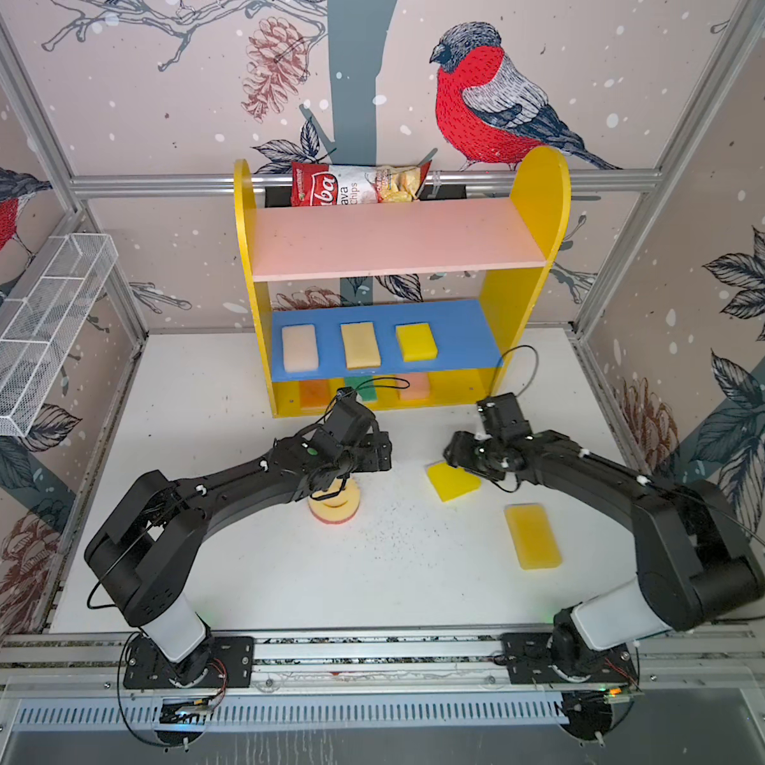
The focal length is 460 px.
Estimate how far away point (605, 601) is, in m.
0.58
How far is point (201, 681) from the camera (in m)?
0.73
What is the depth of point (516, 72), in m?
0.83
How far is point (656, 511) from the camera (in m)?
0.46
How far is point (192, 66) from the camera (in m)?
0.81
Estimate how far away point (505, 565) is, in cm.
84.8
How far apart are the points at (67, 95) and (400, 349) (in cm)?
77.9
